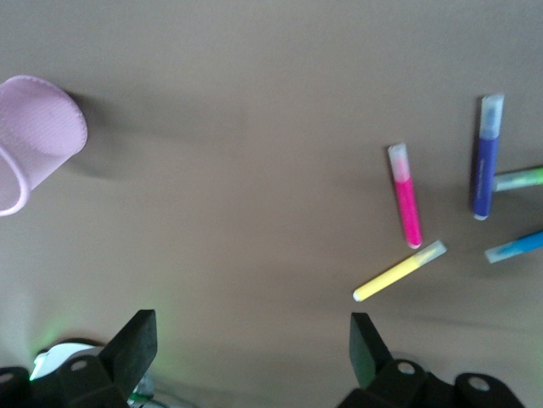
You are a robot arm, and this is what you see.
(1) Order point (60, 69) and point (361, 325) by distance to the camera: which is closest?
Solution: Point (361, 325).
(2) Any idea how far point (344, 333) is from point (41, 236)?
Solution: 44.5 cm.
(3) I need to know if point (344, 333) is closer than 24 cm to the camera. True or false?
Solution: False.
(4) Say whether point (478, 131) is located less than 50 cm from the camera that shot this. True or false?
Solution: True.
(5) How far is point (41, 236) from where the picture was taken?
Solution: 42.1 cm.
